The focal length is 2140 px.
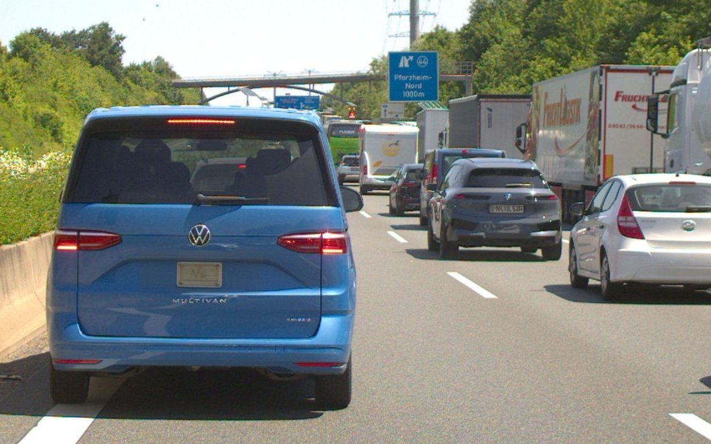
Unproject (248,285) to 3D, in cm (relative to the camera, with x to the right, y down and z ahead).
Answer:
(-62, 37, 1248)

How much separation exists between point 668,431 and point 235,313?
8.59 feet

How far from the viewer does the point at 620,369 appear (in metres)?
16.6

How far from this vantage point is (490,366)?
16.6 m

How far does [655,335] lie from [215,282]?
323 inches

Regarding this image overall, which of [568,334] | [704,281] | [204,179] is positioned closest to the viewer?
[204,179]

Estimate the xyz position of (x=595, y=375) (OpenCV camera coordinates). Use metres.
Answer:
(1.77, 1.13, 15.95)

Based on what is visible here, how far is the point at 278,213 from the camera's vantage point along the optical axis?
12.6 meters

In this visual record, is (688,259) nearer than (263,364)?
No

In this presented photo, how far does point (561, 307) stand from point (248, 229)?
37.9 ft

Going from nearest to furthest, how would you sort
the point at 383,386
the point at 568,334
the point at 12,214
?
the point at 383,386
the point at 12,214
the point at 568,334

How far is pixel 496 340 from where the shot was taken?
19072 mm

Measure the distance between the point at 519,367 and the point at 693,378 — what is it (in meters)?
1.38

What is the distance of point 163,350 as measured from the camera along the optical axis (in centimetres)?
1247

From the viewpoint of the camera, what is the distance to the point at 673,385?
50.6 feet

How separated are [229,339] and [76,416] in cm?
109

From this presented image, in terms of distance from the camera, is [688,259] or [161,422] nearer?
[161,422]

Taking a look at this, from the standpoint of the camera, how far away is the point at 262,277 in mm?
12432

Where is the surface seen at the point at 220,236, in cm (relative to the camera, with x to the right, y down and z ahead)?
(-79, 8, 1254)

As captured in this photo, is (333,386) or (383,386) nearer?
(333,386)

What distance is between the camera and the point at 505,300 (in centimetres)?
2492

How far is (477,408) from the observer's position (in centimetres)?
1369

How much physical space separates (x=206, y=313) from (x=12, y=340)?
427 cm
